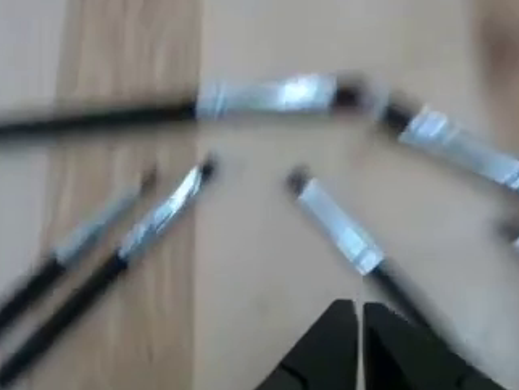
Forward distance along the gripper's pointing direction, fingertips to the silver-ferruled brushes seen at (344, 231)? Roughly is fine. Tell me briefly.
It's 44 millimetres.

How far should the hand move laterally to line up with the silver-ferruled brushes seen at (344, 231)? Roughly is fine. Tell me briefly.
1 millimetre left, roughly.

